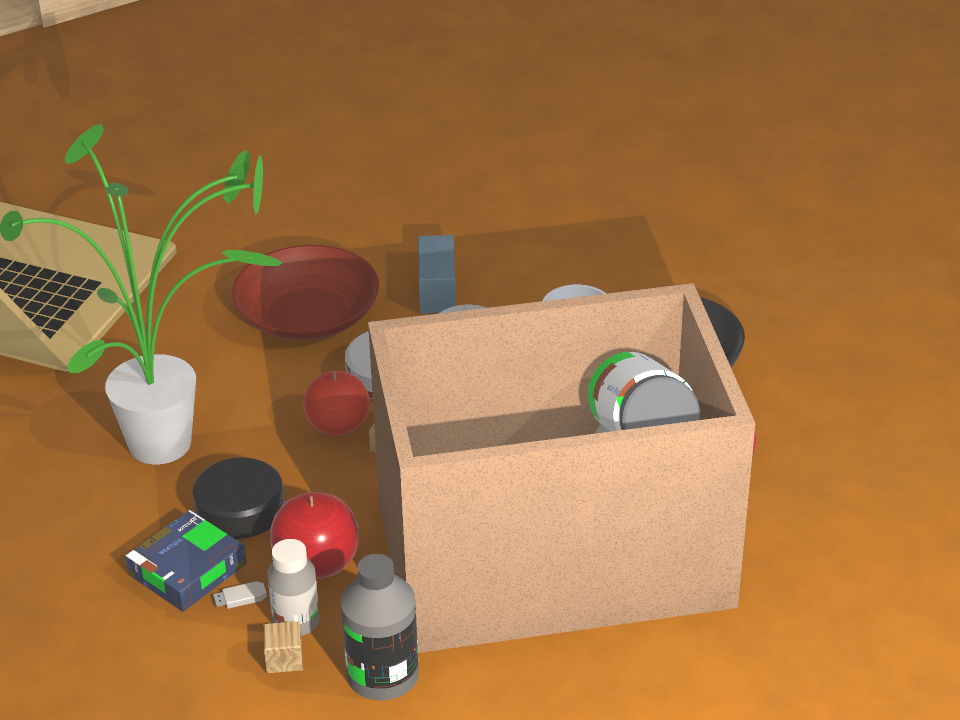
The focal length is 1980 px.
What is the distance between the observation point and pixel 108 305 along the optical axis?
2.144 m

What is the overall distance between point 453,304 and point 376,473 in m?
0.268

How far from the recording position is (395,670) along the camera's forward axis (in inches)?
66.80

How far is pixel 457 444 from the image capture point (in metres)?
1.866

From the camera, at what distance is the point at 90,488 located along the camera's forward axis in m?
1.934

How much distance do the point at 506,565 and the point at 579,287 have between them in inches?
15.30

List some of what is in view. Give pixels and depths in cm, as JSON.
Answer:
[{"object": "block", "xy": [436, 273], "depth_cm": 212.3}, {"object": "plug", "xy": [241, 595], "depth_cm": 180.6}]

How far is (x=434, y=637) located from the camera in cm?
175.0

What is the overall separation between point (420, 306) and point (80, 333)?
36.3cm

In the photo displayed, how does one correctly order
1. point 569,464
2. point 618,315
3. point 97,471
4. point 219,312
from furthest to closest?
point 219,312
point 97,471
point 618,315
point 569,464

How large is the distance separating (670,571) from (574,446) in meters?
0.185

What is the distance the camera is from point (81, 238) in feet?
7.359

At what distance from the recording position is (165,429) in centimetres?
192.4

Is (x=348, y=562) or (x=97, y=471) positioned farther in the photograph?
(x=97, y=471)

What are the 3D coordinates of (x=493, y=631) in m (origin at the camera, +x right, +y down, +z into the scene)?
(0.012, 0.241, 1.759)

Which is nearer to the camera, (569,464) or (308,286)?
(569,464)

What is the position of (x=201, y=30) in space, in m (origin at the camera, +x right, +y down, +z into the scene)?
(-0.370, -0.437, 2.634)

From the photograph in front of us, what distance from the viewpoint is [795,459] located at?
1952 mm
